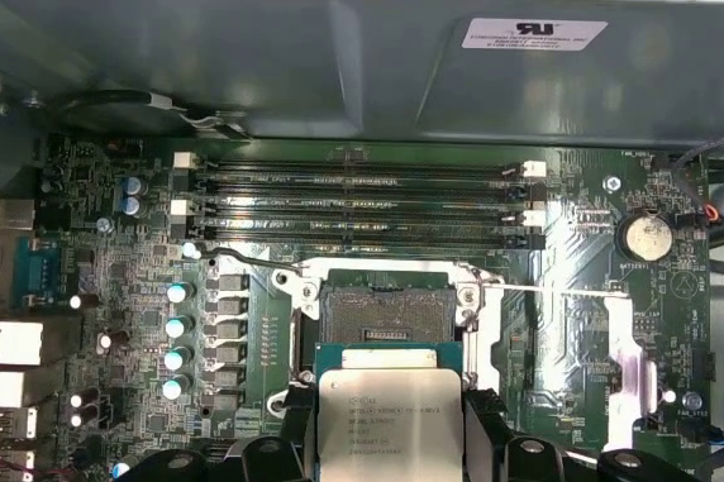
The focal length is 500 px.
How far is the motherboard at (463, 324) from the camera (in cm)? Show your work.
True span ≈ 28.5 cm
Opposite edges: (42, 324), (708, 324)
Apparent span = 708 - 42 = 666 px
Depth = focal length × true span / apparent span = 500 × 28.5 / 666 = 21.4 cm
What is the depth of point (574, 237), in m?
0.225
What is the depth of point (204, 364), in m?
0.224
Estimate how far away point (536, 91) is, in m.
0.161
